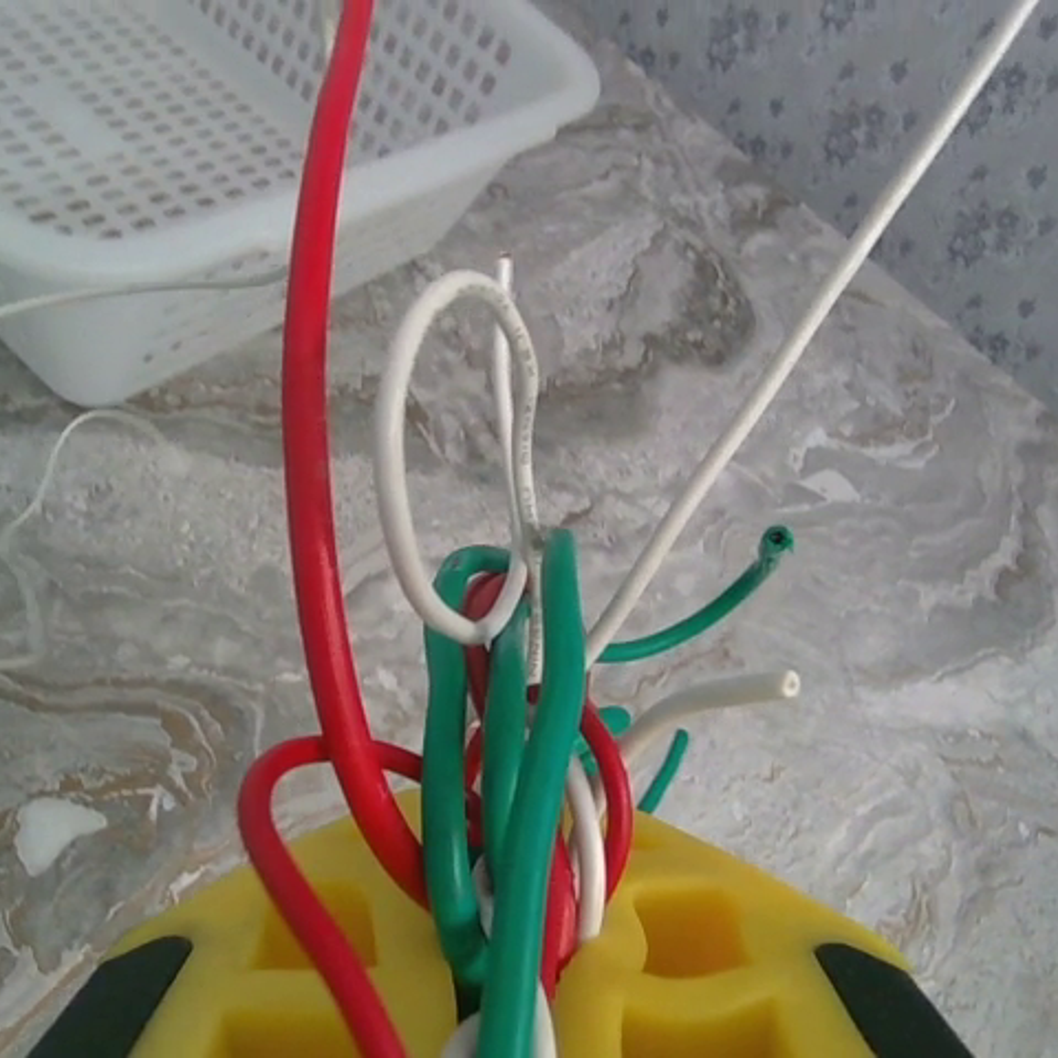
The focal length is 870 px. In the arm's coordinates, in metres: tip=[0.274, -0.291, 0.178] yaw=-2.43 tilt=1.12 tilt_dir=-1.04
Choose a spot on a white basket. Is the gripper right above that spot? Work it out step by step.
White basket: pixel (47, 144)
Where the gripper would land: (275, 1037)
Offset right in the image: about -0.143 m
Offset up in the image: about 0.312 m
Image right, in the arm's axes = (cos(yaw), sin(yaw)) = (cos(-2.43), sin(-2.43)) = (-0.757, -0.653)
Image up, in the arm's axes = (-sin(yaw), cos(yaw)) = (0.653, -0.757)
Move = offset right * image right + offset up * image up = -0.143 * (-0.757, -0.653) + 0.312 * (0.653, -0.757) = (0.312, -0.143) m
New position = tip + move = (0.274, -0.291) + (0.312, -0.143) = (0.586, -0.434) m
Length of the move = sqrt(0.312^2 + (-0.143)^2) = 0.343 m
Lined up (within 0.02 m)? 0.343 >= 0.02, so no
